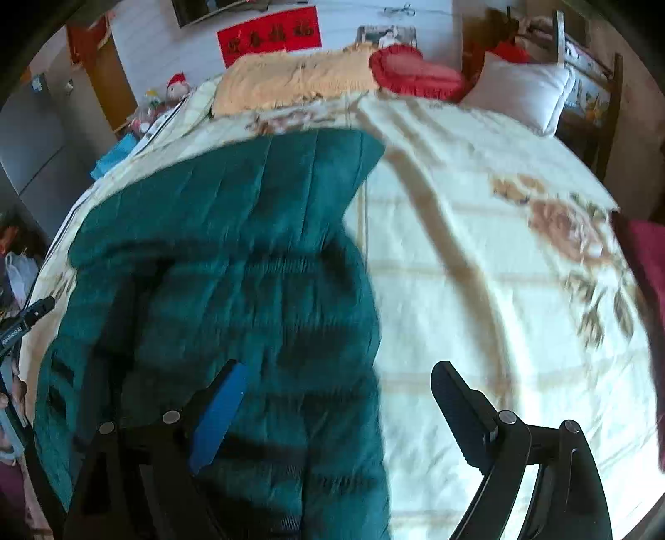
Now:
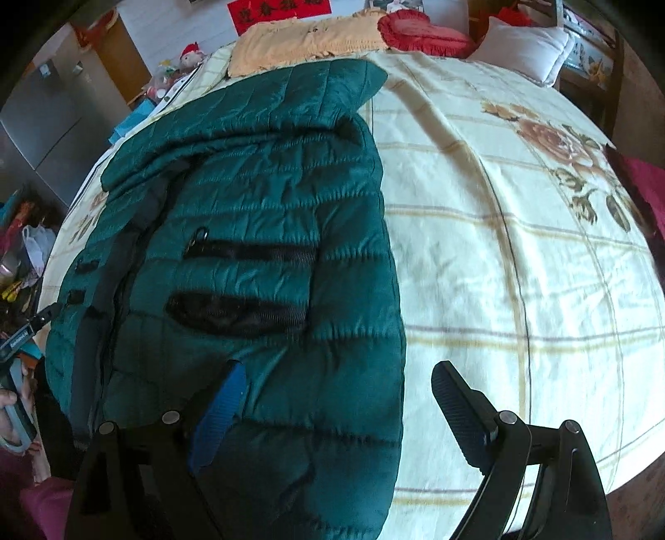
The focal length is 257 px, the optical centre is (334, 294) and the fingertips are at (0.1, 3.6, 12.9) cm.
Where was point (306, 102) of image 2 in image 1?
[286, 212]
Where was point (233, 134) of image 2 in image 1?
[199, 246]
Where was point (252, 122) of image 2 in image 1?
[219, 239]
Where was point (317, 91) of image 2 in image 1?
[300, 190]
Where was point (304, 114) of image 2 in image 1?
[282, 235]
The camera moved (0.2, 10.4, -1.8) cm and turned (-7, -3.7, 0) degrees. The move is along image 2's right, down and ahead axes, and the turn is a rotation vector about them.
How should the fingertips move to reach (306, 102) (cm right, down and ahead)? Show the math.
Match in image 1: (286, 212)
Lens distortion: too large to triangulate
Estimated depth: about 20.1 cm
Right of the camera: about -2.8 cm
Down from the camera: about -19.1 cm
From the fingertips = (right, down, depth) - fingertips = (-2.8, -19.1, 20.1) - (0.1, 3.6, 12.9) = (-2.9, -22.7, 7.2) cm
Between the fingers? no
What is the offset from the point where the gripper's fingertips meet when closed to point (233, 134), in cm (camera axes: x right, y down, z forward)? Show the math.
Match in image 1: (199, 246)
Lens distortion: too large to triangulate
Estimated depth: about 22.0 cm
Right of the camera: about -10.9 cm
Down from the camera: about -17.2 cm
From the fingertips = (right, down, depth) - fingertips = (-10.9, -17.2, 22.0) - (0.1, 3.6, 12.9) = (-11.0, -20.8, 9.1) cm
Between the fingers? no
